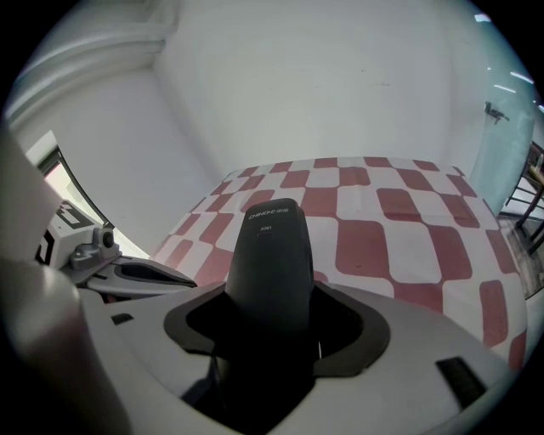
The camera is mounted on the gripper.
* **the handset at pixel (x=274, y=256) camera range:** 89 mm
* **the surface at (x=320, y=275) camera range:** 138 mm
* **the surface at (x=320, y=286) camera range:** 85 mm
